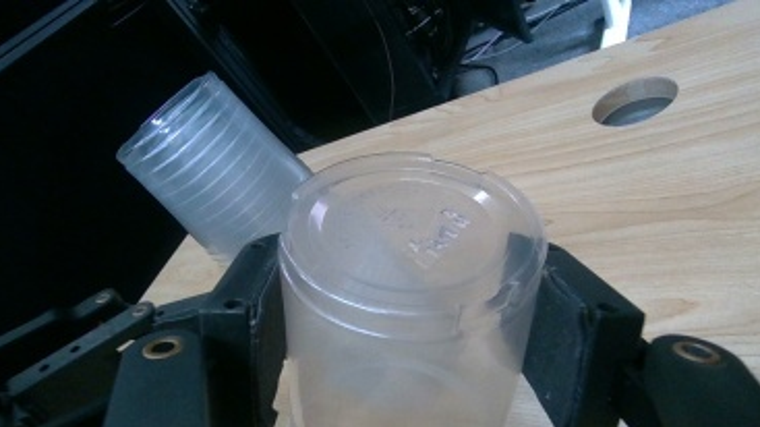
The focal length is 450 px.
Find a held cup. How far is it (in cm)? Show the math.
Location: (210, 171)
Edge pixels: (174, 215), (264, 126)
Size in the image = sqrt((264 - 174)**2 + (215 - 126)**2) = 127 px
Physical size ~ 4.8 cm
Distance = focal length * physical size / size in the image = 450 * 4.8 / 127 = 17.0 cm
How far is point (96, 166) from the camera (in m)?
1.18
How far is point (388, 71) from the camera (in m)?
1.57
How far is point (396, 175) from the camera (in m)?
0.10
